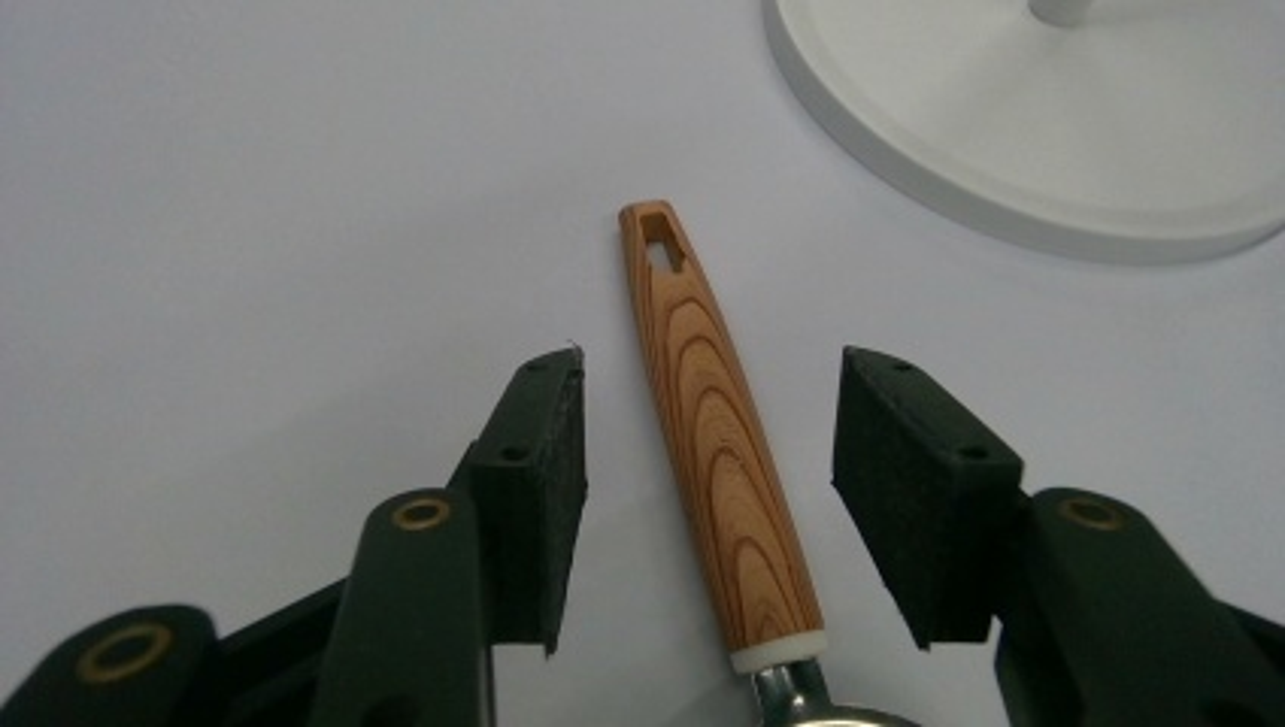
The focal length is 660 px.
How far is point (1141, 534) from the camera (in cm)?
6.5
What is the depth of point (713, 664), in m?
0.140
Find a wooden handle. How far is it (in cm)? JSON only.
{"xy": [710, 455], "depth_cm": 14.2}
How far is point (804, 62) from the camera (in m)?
0.217
